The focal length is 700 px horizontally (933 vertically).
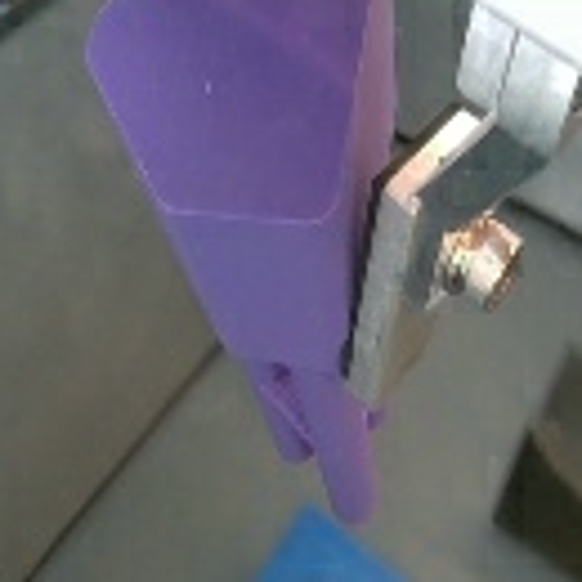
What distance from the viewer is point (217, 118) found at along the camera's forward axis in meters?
0.127

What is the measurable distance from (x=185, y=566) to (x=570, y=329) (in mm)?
323

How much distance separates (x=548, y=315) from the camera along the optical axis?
560 millimetres

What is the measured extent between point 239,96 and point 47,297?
0.341 metres

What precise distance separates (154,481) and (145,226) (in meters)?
0.132

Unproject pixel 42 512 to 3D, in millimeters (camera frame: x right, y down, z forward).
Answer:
(-155, 104, 419)

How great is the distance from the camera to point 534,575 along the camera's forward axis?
438mm

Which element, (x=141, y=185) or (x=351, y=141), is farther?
(x=141, y=185)

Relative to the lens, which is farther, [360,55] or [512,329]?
[512,329]

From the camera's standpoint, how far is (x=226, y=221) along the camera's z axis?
0.399 ft

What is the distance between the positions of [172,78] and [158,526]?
34.6 centimetres

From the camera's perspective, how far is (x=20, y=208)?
430mm

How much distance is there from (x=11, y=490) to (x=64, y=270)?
0.361 ft

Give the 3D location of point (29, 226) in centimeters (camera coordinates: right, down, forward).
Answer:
(-16.5, -3.1, 43.2)

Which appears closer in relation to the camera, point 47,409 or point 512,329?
point 47,409

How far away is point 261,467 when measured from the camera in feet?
1.540

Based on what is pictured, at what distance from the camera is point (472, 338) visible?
1.782 feet

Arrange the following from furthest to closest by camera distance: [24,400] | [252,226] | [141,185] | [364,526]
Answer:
[141,185] > [364,526] > [24,400] > [252,226]

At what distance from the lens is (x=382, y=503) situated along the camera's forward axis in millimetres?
460

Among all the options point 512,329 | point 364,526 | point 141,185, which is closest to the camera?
point 364,526

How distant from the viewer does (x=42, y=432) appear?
42.4cm

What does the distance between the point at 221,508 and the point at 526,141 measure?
0.376 metres

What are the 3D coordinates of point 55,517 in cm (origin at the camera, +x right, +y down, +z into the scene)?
(-14.9, 10.7, 42.5)
